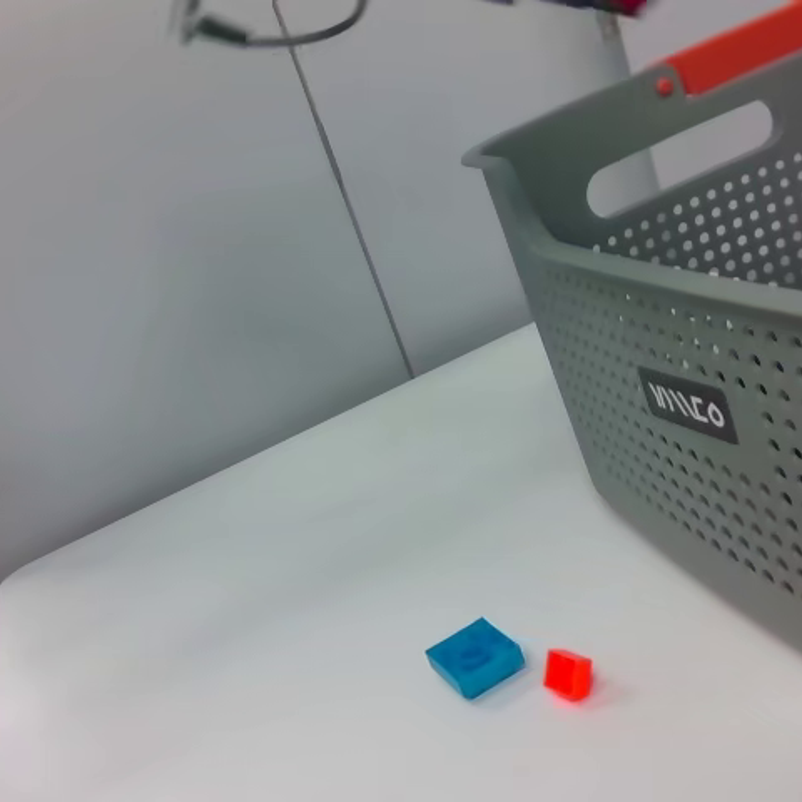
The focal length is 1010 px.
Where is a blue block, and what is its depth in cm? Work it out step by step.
Location: (478, 655)
Edges: (445, 677), (509, 638)
Span in pixels = sqrt((509 - 445)^2 + (677 - 638)^2) = 75 px
Physical span: about 3.4 cm
Distance from the camera = focal length * physical span / span in pixels = 1010 * 3.4 / 75 = 45.8 cm
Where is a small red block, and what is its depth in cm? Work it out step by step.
Location: (568, 675)
Edges: (565, 698), (572, 653)
Span in pixels = sqrt((572 - 565)^2 + (698 - 653)^2) = 46 px
Physical span: about 1.9 cm
Distance from the camera = focal length * physical span / span in pixels = 1010 * 1.9 / 46 = 41.7 cm
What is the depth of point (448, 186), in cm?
83.0
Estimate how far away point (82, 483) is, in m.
0.802
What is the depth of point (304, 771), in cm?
44.3
